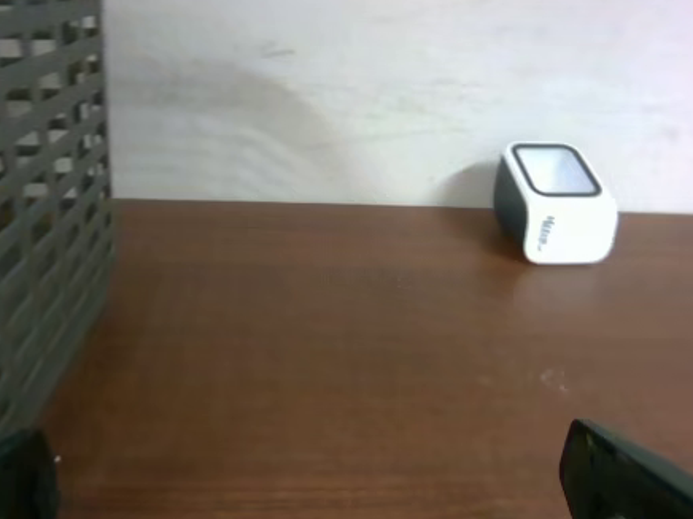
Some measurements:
does the surface at (398, 154) exceed 90 centimetres in distance from the camera
(Y/N)

N.

What's the depth to the surface at (153, 130), in centimetres?

58.5

At what distance from the camera does the surface at (455, 126) appear, in centimetres?

59.8

